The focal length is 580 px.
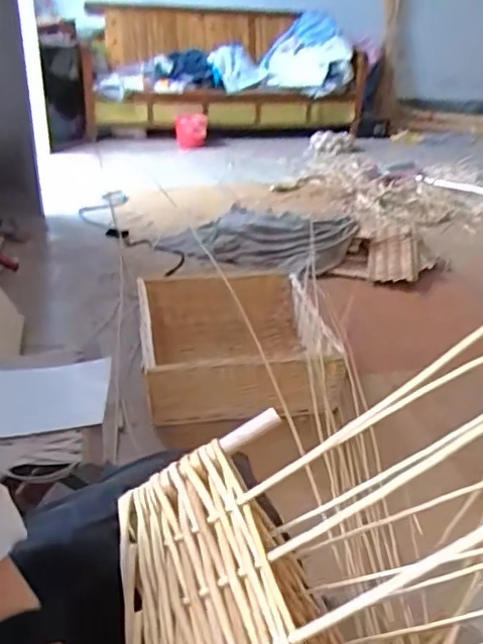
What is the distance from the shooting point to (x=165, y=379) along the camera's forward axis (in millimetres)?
1176

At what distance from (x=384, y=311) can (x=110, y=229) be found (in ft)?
3.150

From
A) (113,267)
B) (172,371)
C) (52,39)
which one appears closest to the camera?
(172,371)

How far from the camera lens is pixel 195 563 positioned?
393 millimetres

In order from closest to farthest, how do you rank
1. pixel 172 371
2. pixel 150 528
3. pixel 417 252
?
1. pixel 150 528
2. pixel 172 371
3. pixel 417 252

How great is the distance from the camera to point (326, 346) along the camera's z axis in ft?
4.317

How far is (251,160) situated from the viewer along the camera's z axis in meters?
2.736

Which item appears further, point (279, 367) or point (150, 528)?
point (279, 367)

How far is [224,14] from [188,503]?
2512 millimetres

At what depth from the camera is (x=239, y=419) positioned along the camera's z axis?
1.259 meters

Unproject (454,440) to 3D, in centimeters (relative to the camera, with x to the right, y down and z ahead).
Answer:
(16.1, 9.0, 43.2)

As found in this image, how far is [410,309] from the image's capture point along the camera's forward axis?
71.05 inches

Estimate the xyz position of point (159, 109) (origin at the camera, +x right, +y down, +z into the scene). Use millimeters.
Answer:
(-351, -911, 2521)

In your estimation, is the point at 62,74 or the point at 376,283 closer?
the point at 376,283

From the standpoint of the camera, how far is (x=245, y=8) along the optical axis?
2497mm

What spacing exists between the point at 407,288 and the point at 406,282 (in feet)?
0.065

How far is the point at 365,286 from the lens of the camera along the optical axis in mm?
1844

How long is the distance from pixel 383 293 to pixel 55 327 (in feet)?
3.262

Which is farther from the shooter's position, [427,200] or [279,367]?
[427,200]

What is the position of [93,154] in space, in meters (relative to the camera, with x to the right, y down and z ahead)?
(-0.662, -0.746, 2.611)

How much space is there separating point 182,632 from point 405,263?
1684mm

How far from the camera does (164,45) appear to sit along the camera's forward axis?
2544 mm

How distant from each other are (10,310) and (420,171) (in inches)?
74.73
